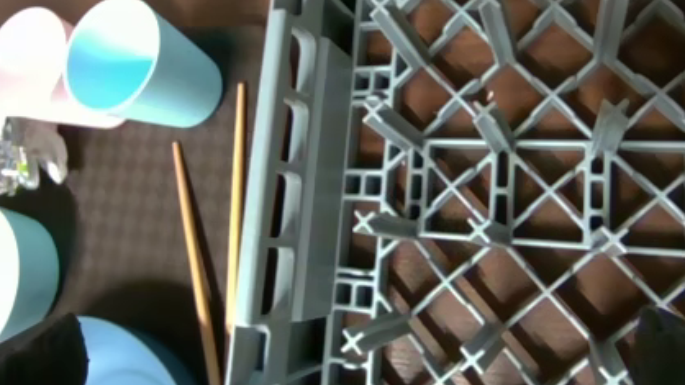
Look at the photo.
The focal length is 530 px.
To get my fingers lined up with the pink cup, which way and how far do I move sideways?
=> left by 24.0 cm
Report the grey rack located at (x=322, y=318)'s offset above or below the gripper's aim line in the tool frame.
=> down by 14.5 cm
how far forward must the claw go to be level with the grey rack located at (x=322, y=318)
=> roughly 17.6 cm
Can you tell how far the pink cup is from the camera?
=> roughly 37.4 cm
